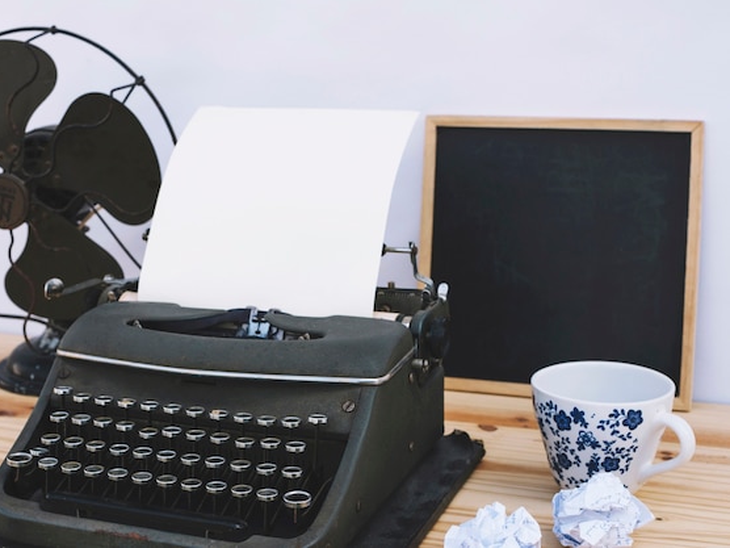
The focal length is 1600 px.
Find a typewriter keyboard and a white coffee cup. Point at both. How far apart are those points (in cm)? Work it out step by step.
Typewriter keyboard: at (176, 464), depth ≈ 123.1 cm
White coffee cup: at (607, 421), depth ≈ 121.6 cm
Gap in the image plane ≈ 33.0 cm
Depth gap = 123.1 - 121.6 = 1.5 cm
Distance = √(gap in the image plane² + depth gap²) = √(33.0² + 1.5²) = 33.0 cm
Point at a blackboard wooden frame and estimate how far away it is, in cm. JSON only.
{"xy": [542, 182], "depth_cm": 151.1}
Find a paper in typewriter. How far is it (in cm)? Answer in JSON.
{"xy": [275, 210], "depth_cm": 134.8}
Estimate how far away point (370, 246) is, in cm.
130.3
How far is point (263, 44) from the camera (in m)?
1.597
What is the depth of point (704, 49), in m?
1.453
